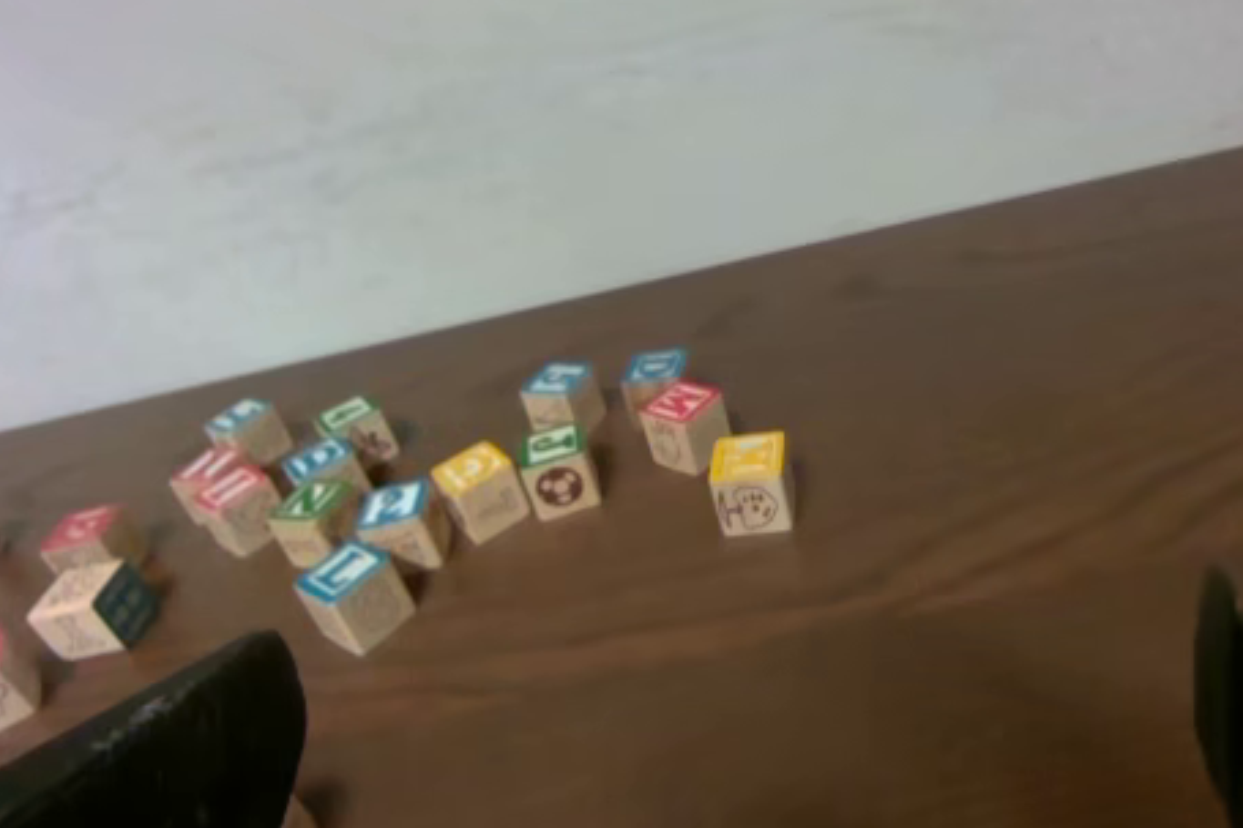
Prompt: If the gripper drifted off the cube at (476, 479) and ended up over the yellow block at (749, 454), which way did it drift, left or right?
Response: right

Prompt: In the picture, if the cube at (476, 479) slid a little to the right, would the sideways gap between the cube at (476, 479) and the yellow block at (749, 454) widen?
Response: no

